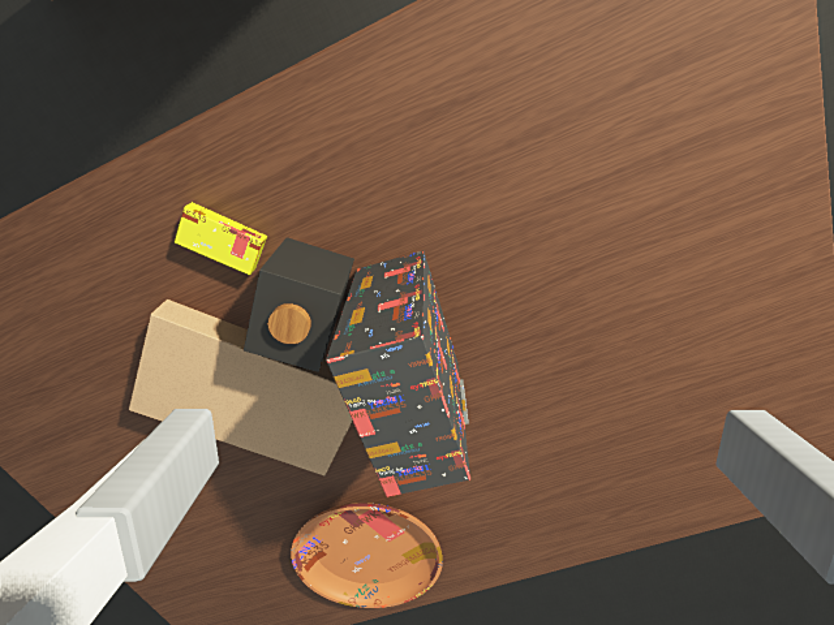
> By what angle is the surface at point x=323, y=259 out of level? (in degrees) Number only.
90
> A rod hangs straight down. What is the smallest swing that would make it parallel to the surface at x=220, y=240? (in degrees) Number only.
90
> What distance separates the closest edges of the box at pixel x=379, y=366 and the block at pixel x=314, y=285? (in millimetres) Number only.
5
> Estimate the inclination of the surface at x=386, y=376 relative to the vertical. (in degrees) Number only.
90
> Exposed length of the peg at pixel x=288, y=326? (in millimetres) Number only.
7
